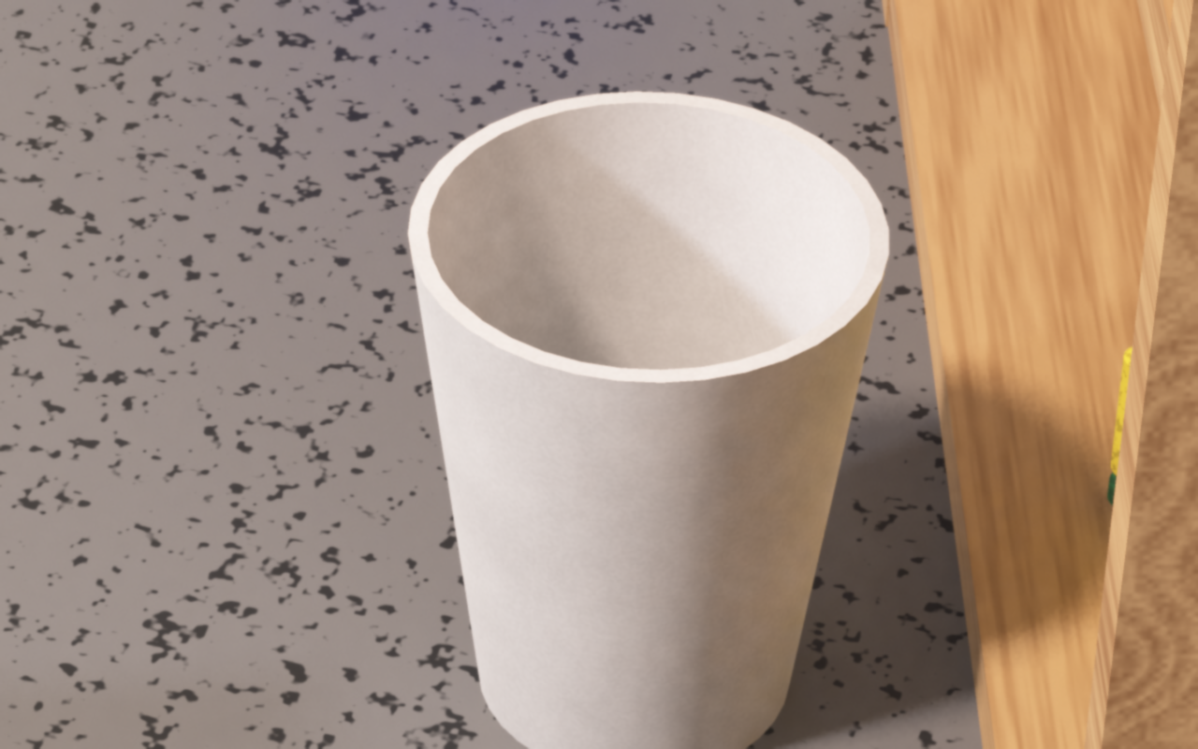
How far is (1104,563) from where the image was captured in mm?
783

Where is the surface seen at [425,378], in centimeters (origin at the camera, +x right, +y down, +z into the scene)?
(-3.2, 0.1, 83.8)

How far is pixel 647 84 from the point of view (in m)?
0.913

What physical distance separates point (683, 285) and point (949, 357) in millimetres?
81

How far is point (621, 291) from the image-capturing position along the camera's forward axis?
76.4 centimetres

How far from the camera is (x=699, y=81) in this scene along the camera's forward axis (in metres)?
0.914

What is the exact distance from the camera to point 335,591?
0.792 metres

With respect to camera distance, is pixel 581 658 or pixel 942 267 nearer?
pixel 581 658

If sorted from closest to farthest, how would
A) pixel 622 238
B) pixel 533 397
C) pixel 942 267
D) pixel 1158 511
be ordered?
pixel 1158 511
pixel 533 397
pixel 622 238
pixel 942 267

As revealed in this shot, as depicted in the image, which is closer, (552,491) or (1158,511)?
(1158,511)

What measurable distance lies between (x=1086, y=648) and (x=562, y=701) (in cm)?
9.1

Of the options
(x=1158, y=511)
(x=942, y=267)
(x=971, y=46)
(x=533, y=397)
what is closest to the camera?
(x=1158, y=511)

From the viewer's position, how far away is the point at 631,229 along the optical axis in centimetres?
75.8

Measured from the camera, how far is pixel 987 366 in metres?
0.824

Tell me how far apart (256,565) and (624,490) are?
0.112m

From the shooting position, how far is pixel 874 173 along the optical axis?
0.891 metres

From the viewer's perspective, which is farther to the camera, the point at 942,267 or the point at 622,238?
the point at 942,267

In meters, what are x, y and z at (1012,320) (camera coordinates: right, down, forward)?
(0.076, -0.010, 0.835)

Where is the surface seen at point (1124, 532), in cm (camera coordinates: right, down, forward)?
(6.9, 2.1, 59.9)

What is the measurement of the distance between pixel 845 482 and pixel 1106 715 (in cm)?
20.4

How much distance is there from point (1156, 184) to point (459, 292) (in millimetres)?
192

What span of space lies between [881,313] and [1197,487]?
0.267m

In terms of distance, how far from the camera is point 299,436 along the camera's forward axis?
824 millimetres
